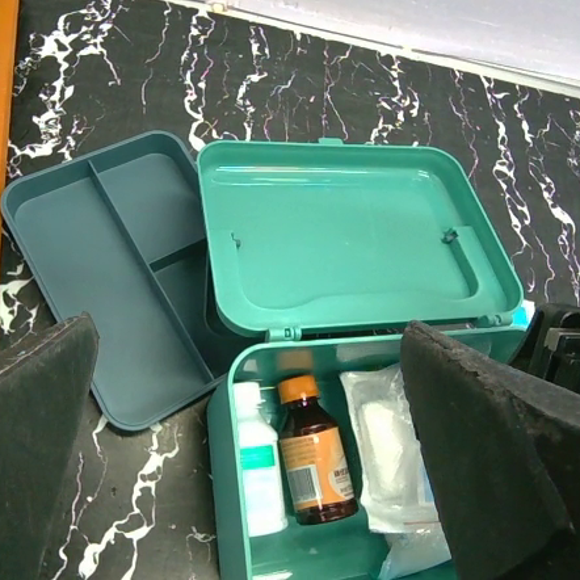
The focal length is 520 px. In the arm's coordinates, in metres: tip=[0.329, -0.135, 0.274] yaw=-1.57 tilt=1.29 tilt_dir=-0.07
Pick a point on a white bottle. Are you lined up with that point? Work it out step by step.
White bottle: pixel (261, 470)
Spot straight below the gripper: (167, 430)
Error right in the image ~ 0.060 m
Error up in the image ~ -0.028 m
Image right, in the arm's axes = (cos(yaw), sin(yaw)) = (cos(-1.57), sin(-1.57)) = (0.001, -1.000)
Image up, in the arm's axes = (-sin(yaw), cos(yaw)) = (1.000, 0.001)
Move = error right * image right + error up * image up = 0.060 * (0.001, -1.000) + (-0.028) * (1.000, 0.001) = (-0.028, -0.060) m
New position = tip + move = (0.329, -0.135) + (-0.028, -0.060) = (0.301, -0.195) m
Length of the move = sqrt((-0.028)**2 + (-0.060)**2) = 0.066 m
Lined up (within 0.02 m)? 0.066 >= 0.02, so no
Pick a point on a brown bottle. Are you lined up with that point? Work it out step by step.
Brown bottle: pixel (311, 457)
Spot straight below the gripper: (167, 430)
Error right in the image ~ 0.095 m
Error up in the image ~ -0.019 m
Image right, in the arm's axes = (cos(yaw), sin(yaw)) = (cos(-1.57), sin(-1.57)) = (0.001, -1.000)
Image up, in the arm's axes = (-sin(yaw), cos(yaw)) = (1.000, 0.001)
Move = error right * image right + error up * image up = 0.095 * (0.001, -1.000) + (-0.019) * (1.000, 0.001) = (-0.019, -0.095) m
New position = tip + move = (0.329, -0.135) + (-0.019, -0.095) = (0.310, -0.230) m
Length of the move = sqrt((-0.019)**2 + (-0.095)**2) = 0.097 m
Lined up (within 0.02 m)? 0.097 >= 0.02, so no
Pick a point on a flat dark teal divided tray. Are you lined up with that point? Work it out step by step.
Flat dark teal divided tray: pixel (104, 267)
Spot straight below the gripper: (167, 430)
Error right in the image ~ -0.059 m
Error up in the image ~ 0.123 m
Image right, in the arm's axes = (cos(yaw), sin(yaw)) = (cos(-1.57), sin(-1.57)) = (0.001, -1.000)
Image up, in the arm's axes = (-sin(yaw), cos(yaw)) = (1.000, 0.001)
Move = error right * image right + error up * image up = -0.059 * (0.001, -1.000) + 0.123 * (1.000, 0.001) = (0.123, 0.059) m
New position = tip + move = (0.329, -0.135) + (0.123, 0.059) = (0.452, -0.076) m
Length of the move = sqrt(0.123**2 + 0.059**2) = 0.136 m
Lined up (within 0.02 m)? 0.136 >= 0.02, so no
